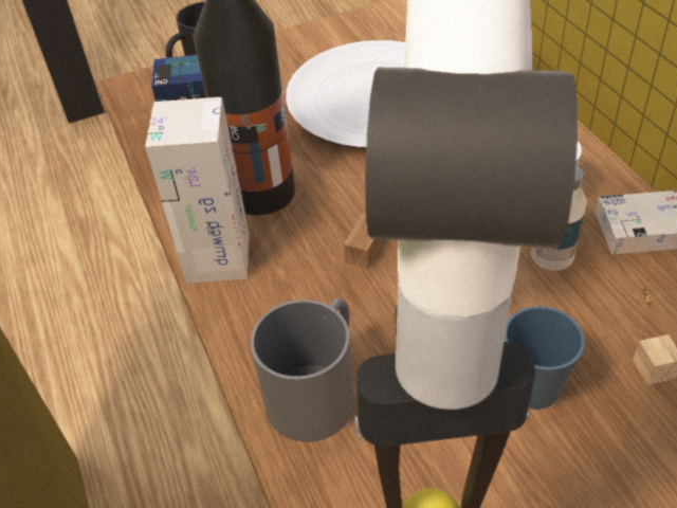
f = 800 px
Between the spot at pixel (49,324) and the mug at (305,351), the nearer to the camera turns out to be the mug at (305,351).
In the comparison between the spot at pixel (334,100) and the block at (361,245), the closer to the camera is the block at (361,245).
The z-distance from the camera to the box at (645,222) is nine hundred nineteen millimetres.
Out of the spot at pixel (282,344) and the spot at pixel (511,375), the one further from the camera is the spot at pixel (282,344).
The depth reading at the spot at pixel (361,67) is one thousand two hundred six millimetres.
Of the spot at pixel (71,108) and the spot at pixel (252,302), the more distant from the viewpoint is the spot at pixel (71,108).
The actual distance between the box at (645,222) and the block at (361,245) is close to three hundred twenty-eight millimetres.
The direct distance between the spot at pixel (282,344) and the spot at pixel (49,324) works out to one thousand five hundred five millimetres.
